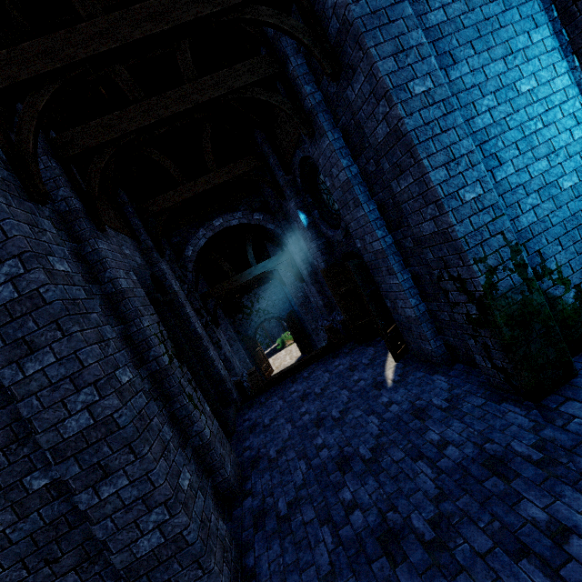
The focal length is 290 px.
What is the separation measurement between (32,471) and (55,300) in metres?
1.93

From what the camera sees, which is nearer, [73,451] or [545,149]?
[73,451]

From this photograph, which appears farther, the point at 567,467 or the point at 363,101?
the point at 363,101

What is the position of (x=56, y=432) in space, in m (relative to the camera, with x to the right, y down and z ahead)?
(-2.39, 1.44, 2.97)

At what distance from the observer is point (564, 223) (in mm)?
4344

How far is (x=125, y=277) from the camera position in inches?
203

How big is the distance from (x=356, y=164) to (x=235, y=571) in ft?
21.3

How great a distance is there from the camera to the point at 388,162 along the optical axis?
4219mm

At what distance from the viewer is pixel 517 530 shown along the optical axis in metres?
2.71

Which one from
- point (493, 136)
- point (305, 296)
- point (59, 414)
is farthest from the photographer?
point (305, 296)

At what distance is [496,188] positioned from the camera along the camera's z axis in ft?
13.6

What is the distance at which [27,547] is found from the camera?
10.4ft

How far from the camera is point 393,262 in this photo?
562cm

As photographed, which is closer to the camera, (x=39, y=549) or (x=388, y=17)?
(x=39, y=549)

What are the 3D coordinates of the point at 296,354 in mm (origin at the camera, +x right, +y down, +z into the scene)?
(466, 4982, 22938)

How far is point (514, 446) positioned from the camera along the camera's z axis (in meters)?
3.49

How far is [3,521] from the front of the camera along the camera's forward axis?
3.13 m

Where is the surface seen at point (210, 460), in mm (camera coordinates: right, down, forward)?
(-1394, 2937, 5039)

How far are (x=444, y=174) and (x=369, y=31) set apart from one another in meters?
1.96

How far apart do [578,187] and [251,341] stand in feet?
60.8

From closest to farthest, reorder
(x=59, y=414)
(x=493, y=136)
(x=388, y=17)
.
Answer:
(x=59, y=414) → (x=388, y=17) → (x=493, y=136)

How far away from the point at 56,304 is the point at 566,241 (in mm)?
6704

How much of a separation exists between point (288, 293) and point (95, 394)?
18.5 meters
